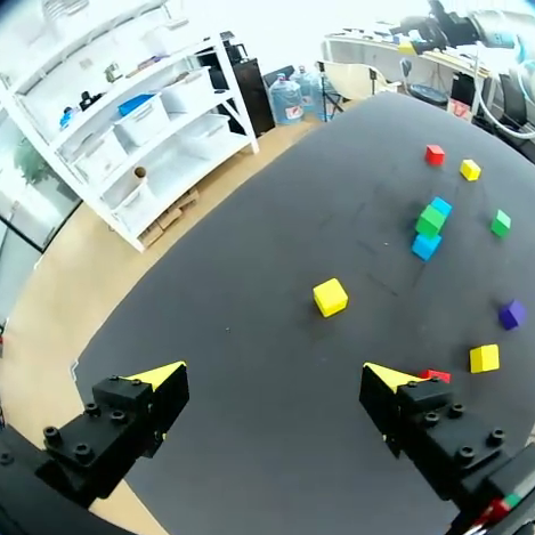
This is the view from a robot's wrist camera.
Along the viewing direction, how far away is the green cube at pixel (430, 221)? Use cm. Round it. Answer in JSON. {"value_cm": 25}
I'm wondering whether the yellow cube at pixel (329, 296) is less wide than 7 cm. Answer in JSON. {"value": true}
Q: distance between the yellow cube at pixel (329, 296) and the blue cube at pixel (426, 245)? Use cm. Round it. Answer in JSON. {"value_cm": 15}
